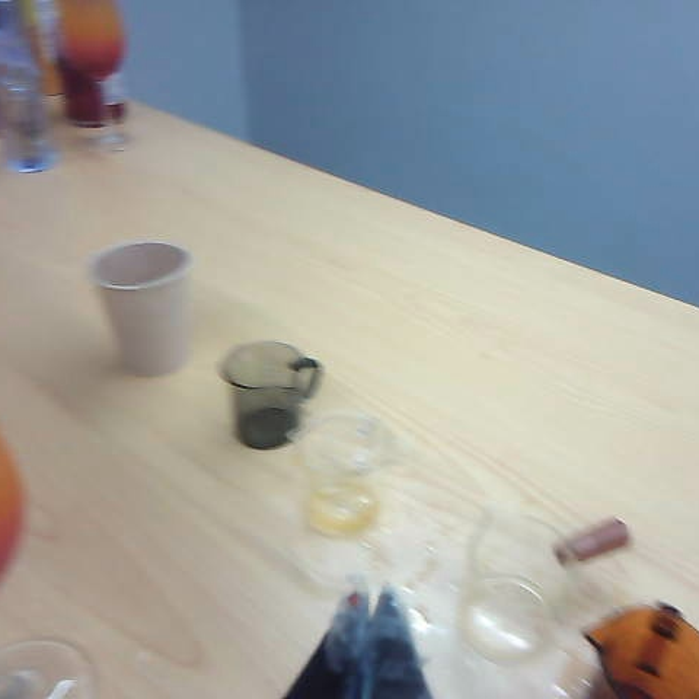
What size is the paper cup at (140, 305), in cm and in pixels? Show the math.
Real size ≈ 10.9 cm
Opposite edges: (140, 242), (140, 374)
Size in pixels = 374 - 242 = 132 px
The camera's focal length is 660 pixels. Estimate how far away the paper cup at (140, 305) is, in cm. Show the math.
Depth = focal length * real size / size in pixels = 660 * 10.9 / 132 = 54.5 cm
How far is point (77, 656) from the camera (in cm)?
35.6
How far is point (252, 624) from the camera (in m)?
0.379
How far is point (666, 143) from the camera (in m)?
1.432
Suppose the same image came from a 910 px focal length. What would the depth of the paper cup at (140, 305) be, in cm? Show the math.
Depth = focal length * real size / size in pixels = 910 * 10.9 / 132 = 75.1 cm
